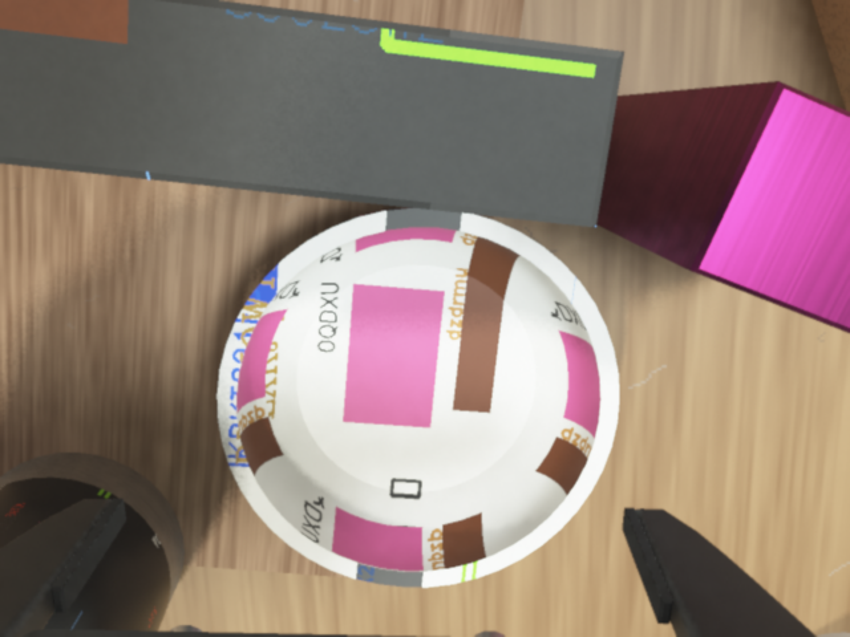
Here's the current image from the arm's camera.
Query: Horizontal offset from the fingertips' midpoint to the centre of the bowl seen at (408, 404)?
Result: 1.1 centimetres
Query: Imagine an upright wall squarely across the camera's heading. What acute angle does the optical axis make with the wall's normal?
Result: 75 degrees
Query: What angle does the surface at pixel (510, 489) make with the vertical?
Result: 46 degrees
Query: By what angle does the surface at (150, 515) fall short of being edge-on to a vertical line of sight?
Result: 1 degree
